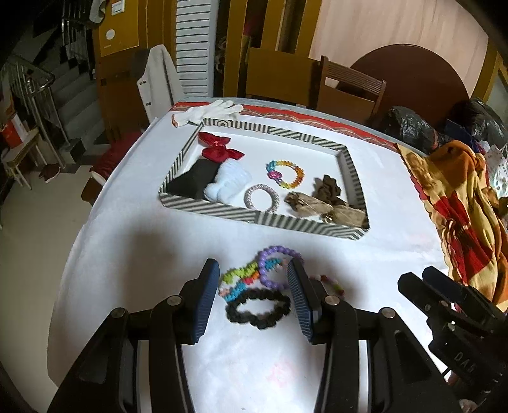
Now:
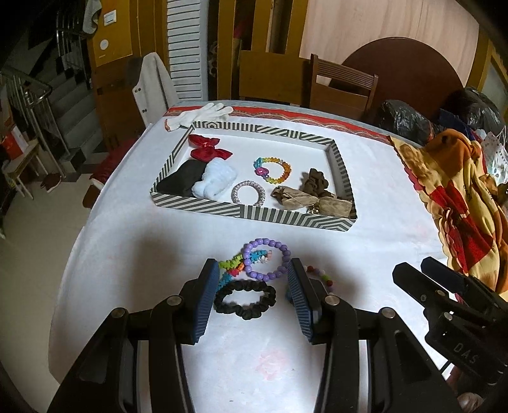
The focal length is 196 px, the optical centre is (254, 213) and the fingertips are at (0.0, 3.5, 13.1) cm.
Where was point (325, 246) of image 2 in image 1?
[337, 254]
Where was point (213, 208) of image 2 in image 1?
[227, 213]
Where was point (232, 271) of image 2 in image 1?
[246, 280]
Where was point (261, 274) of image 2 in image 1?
[275, 283]
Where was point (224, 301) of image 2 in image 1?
[238, 311]
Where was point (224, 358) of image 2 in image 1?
[237, 367]
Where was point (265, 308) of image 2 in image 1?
[279, 317]
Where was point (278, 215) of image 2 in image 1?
[293, 223]
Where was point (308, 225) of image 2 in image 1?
[321, 233]
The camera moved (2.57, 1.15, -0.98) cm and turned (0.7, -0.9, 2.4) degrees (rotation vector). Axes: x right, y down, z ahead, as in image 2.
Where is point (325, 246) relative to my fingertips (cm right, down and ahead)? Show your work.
In image 1: (337, 254)
Lens distortion: too large to triangulate
Depth by eye: about 28.6 cm
Right of the camera: about 11.0 cm
Down from the camera: about 5.1 cm
Offset = (right, down, depth) - fingertips = (11.0, 5.1, 28.6) - (0.0, 3.5, 13.1) = (11.0, 1.6, 15.5) cm
Between the fingers? no
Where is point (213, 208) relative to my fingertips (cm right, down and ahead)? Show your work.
In image 1: (227, 213)
Lens distortion: small
Corrected for the turn = (227, 213) rotated by (-0.7, 0.9, -2.4) degrees = (230, 216)
Shift in x = 230 - 213 = 17 px
Pixels from centre = 230 - 254 = -24 px
Depth = (focal length * move right - pixels from centre * move ahead) / shift = (196 * 2.57 - (-24) * (-0.98)) / 17 = (503.72 - 23.52) / 17 = 480.2 / 17 = 28.2 cm
Right of the camera = (x - centre x) * depth / focal length = (213 - 254) * 28.2 / 196 = -5.9 cm
Down from the camera = (y - centre y) * depth / focal length = (208 - 213) * 28.2 / 196 = -0.7 cm
Offset = (right, down, depth) - fingertips = (-5.9, -0.7, 28.2) - (0.0, 3.5, 13.1) = (-5.9, -4.2, 15.1) cm
Between the fingers? no
